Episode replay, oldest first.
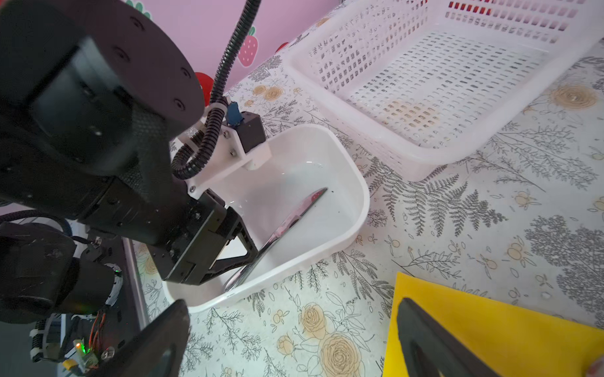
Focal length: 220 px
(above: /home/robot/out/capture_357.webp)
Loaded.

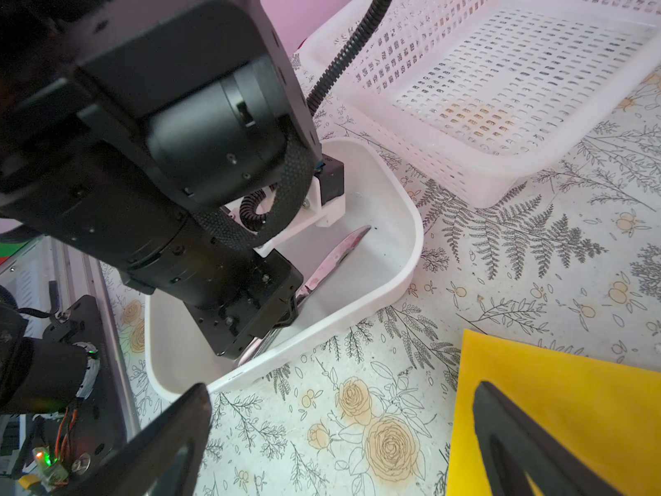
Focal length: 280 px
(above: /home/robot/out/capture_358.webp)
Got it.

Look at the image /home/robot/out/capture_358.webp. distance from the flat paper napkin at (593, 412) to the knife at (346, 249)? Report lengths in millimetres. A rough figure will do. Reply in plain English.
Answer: 214mm
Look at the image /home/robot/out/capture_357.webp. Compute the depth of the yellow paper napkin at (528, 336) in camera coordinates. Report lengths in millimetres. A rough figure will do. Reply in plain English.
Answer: About 199mm from the camera.
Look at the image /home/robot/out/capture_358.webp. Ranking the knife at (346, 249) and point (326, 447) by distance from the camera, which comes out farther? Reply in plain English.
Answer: Looks like the knife at (346, 249).
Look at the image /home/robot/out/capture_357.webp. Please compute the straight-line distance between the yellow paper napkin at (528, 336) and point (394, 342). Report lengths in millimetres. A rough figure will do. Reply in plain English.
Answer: Straight line: 109mm.
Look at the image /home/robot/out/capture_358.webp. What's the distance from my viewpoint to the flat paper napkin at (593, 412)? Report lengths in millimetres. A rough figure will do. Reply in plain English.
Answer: The flat paper napkin at (593, 412) sits about 177mm away.
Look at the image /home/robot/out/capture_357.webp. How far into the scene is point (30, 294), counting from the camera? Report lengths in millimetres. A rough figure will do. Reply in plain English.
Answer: I'd say 214mm.
